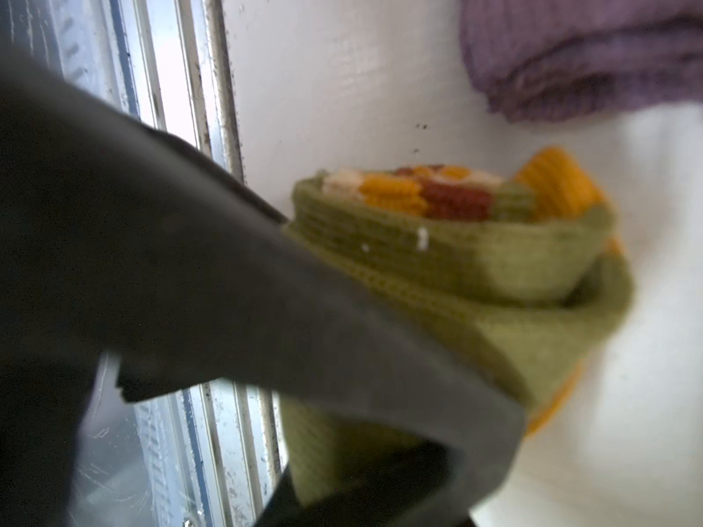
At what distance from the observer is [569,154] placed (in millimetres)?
71

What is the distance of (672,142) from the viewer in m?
0.061

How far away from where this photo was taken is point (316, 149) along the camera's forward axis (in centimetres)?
10.7

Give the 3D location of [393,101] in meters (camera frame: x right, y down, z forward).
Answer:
(0.013, -0.047, 0.090)

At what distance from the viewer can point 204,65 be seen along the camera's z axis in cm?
12.5

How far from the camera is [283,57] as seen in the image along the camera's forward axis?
0.107m

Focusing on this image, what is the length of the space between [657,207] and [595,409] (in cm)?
5.1

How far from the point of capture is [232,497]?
0.586ft

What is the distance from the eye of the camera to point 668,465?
7.3 cm

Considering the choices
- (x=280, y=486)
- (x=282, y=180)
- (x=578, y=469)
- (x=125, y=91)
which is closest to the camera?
(x=280, y=486)

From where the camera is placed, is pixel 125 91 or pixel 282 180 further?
pixel 125 91

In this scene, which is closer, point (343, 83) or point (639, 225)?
point (639, 225)

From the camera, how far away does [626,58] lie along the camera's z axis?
50mm

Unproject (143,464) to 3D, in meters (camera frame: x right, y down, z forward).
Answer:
(-0.153, 0.138, 0.226)

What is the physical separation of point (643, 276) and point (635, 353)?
19 mm

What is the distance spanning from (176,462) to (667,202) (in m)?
0.266
